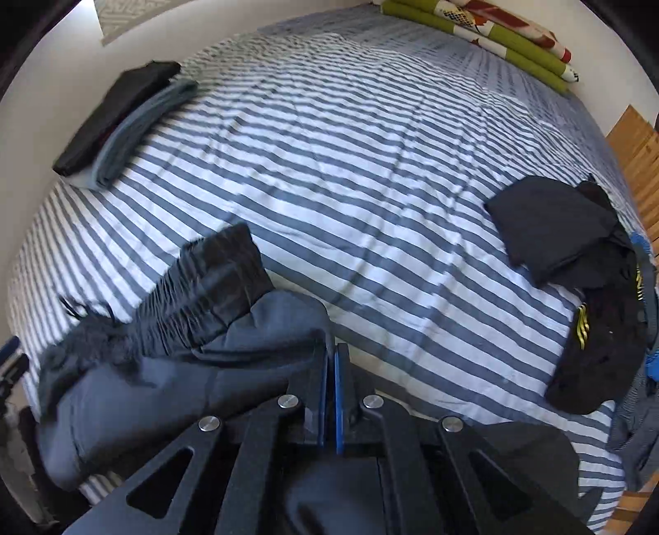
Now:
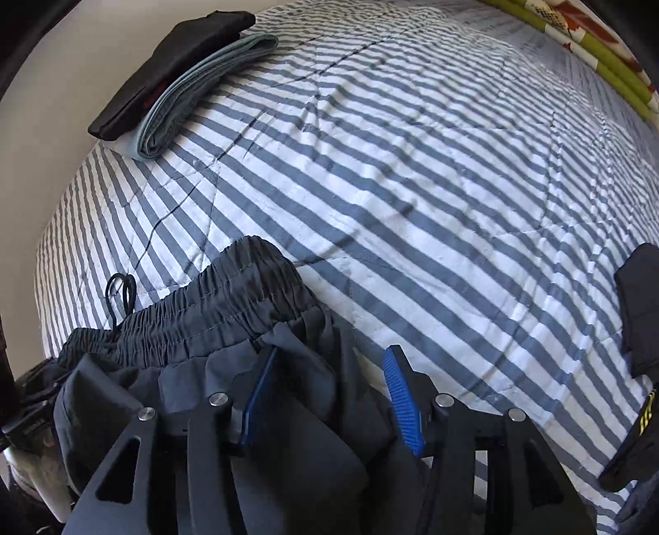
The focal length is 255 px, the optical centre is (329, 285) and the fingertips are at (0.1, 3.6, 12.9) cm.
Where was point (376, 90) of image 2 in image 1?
[263, 115]
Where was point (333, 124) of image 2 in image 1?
[229, 145]
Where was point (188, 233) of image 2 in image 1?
[134, 234]
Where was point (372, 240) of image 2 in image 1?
[248, 213]
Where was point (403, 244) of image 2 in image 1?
[268, 212]
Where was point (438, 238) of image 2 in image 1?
[293, 203]
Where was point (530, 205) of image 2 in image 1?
[379, 169]
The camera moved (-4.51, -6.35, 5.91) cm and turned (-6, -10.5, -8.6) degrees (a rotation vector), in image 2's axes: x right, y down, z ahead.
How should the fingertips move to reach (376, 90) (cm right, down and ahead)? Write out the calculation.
In image 1: (263, 115)
Lens distortion: too large to triangulate
Depth by eye ~ 18.3 cm
Right of the camera ~ 4.4 cm
Down from the camera ~ -18.1 cm
From the fingertips = (right, down, depth) - fingertips = (4.4, -18.1, 18.3) - (0.1, 3.6, 12.9) = (4.3, -21.7, 5.4) cm
Would closing now pinch that exact spot? no
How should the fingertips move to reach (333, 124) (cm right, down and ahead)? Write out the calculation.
In image 1: (229, 145)
Lens distortion: too large to triangulate
Depth by eye ~ 17.6 cm
Right of the camera ~ 0.3 cm
Down from the camera ~ -13.0 cm
From the fingertips = (right, down, depth) - fingertips = (0.3, -13.0, 17.6) - (0.1, 3.6, 12.9) = (0.2, -16.6, 4.7) cm
Would closing now pinch that exact spot? no
